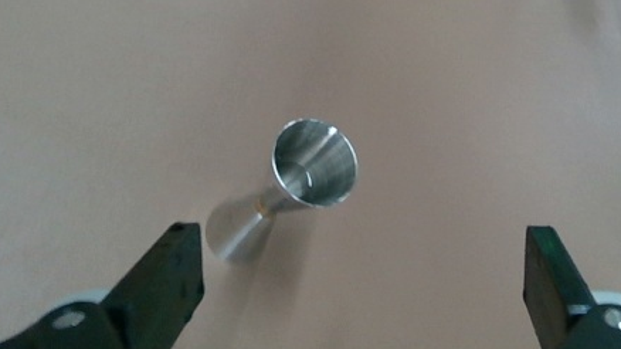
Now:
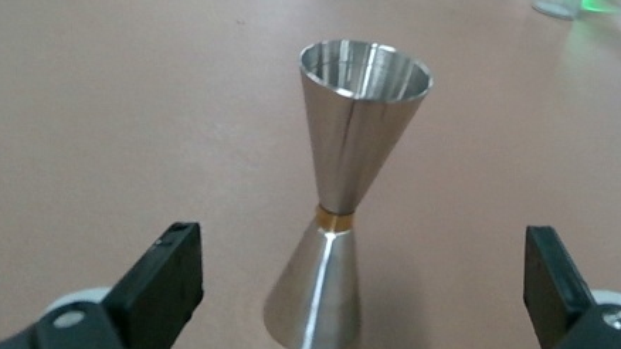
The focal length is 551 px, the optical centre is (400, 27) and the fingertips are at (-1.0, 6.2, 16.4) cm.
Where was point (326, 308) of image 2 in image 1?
[243, 246]
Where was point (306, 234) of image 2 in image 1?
[247, 202]
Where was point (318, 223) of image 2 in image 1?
[255, 206]
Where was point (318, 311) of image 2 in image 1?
[237, 245]
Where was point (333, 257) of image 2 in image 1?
[257, 227]
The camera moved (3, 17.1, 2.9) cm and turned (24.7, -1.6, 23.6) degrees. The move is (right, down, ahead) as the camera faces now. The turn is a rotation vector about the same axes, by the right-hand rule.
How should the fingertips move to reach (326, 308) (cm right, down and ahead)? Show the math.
In image 1: (243, 246)
Lens distortion: small
Without the rotation = (243, 246) rotated by (-24.7, 1.6, -23.6) degrees = (402, 663)
Disparity in y = 663 - 308 = 355 px
Pixels from centre = 663 - 27 = 636 px
Depth = (focal length * move down - pixels from centre * move ahead) / disparity = (551 * 17.1 - 636 * 2.9) / 355 = (9422.1 - 1844.4) / 355 = 7577.7 / 355 = 21.3 cm
Right of the camera = (x - centre x) * depth / focal length = (326 - 400) * 21.3 / 551 = -2.9 cm
Down from the camera = (y - centre y) * depth / focal length = (308 - 27) * 21.3 / 551 = 10.9 cm
Offset = (right, down, depth) - fingertips = (-2.9, 10.9, 21.3) - (-1.0, 6.2, 16.4) = (-1.9, 4.7, 4.9) cm
Would closing now pinch that exact spot? no
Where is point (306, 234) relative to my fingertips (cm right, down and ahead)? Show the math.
In image 1: (247, 202)
Lens distortion: small
Without the rotation = (247, 202) rotated by (-24.7, 1.6, -23.6) degrees = (385, 586)
Disparity in y = 586 - 234 = 352 px
Pixels from centre = 586 - 27 = 559 px
Depth = (focal length * move down - pixels from centre * move ahead) / disparity = (551 * 17.1 - 559 * 2.9) / 352 = (9422.1 - 1621.1) / 352 = 7801 / 352 = 22.2 cm
Right of the camera = (x - centre x) * depth / focal length = (306 - 400) * 22.2 / 551 = -3.8 cm
Down from the camera = (y - centre y) * depth / focal length = (234 - 27) * 22.2 / 551 = 8.3 cm
Offset = (right, down, depth) - fingertips = (-3.8, 8.3, 22.2) - (-1.0, 6.2, 16.4) = (-2.8, 2.1, 5.8) cm
Would closing now pinch that exact spot? no
